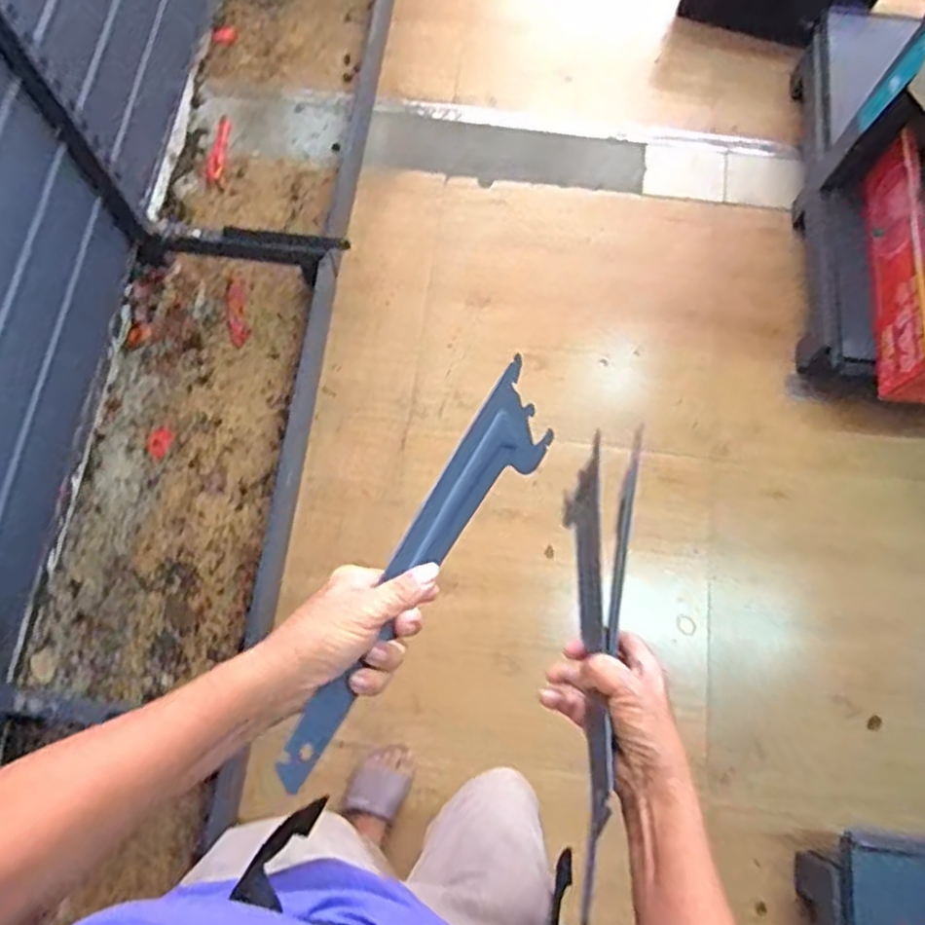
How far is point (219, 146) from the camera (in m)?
1.459
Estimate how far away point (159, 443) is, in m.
1.306
